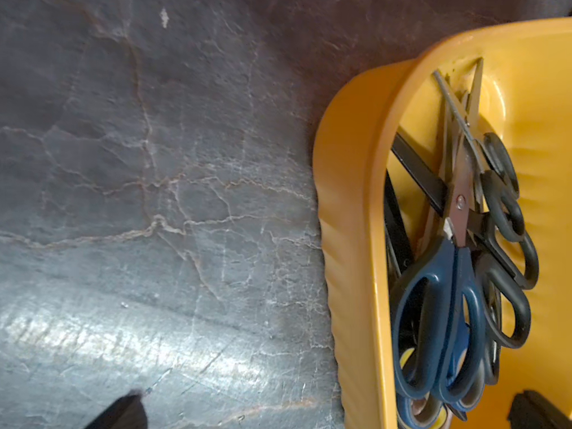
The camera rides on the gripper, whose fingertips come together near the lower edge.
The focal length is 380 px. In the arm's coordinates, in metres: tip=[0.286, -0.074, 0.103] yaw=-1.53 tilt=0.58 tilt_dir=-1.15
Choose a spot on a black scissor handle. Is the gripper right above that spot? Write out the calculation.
Black scissor handle: pixel (491, 273)
Going straight down, the gripper lands at: (221, 268)
Error right in the picture ≈ 0.138 m
Error up in the picture ≈ -0.021 m
Picture right, in the arm's axes = (cos(yaw), sin(yaw)) = (cos(-1.53), sin(-1.53)) = (0.041, -0.999)
Picture up, in the arm's axes = (-sin(yaw), cos(yaw)) = (0.999, 0.041)
Move = error right · picture right + error up · picture up = 0.138 · (0.041, -0.999) + (-0.021) · (0.999, 0.041) = (-0.015, -0.139) m
New position = tip + move = (0.286, -0.074) + (-0.015, -0.139) = (0.271, -0.213) m
Distance to move = √((-0.015)² + (-0.139)²) = 0.140 m
Lined up (within 0.02 m)? 0.140 ≥ 0.02, so no
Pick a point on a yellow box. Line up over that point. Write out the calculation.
Yellow box: pixel (555, 78)
Going straight down, the gripper lands at: (221, 268)
Error right in the picture ≈ 0.171 m
Error up in the picture ≈ 0.078 m
Picture right, in the arm's axes = (cos(yaw), sin(yaw)) = (cos(-1.53), sin(-1.53)) = (0.041, -0.999)
Picture up, in the arm's axes = (-sin(yaw), cos(yaw)) = (0.999, 0.041)
Move = error right · picture right + error up · picture up = 0.171 · (0.041, -0.999) + 0.078 · (0.999, 0.041) = (0.085, -0.168) m
New position = tip + move = (0.286, -0.074) + (0.085, -0.168) = (0.371, -0.242) m
Distance to move = √(0.085² + (-0.168)²) = 0.188 m
Already lined up (within 0.02 m)? 0.188 ≥ 0.02, so no
